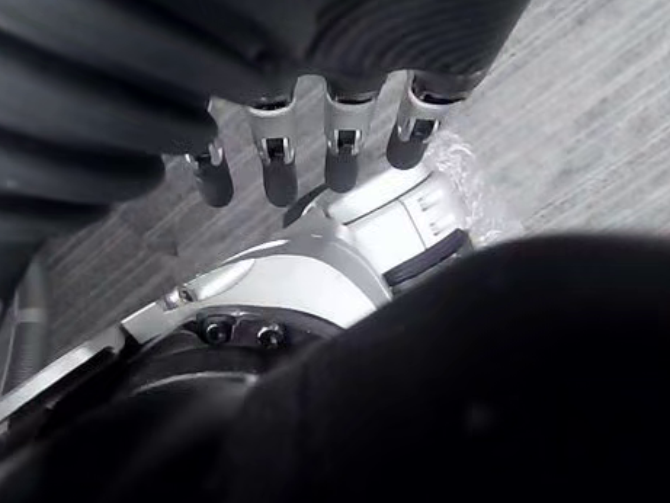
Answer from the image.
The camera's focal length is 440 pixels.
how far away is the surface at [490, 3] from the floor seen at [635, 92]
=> approximately 71.7 centimetres
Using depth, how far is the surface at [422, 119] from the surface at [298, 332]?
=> approximately 11.1 centimetres
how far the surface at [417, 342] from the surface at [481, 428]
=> approximately 2.3 centimetres
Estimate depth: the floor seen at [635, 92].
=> approximately 67.1 centimetres
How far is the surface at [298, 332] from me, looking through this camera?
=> approximately 11.5 centimetres
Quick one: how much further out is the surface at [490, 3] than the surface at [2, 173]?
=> approximately 2.6 centimetres
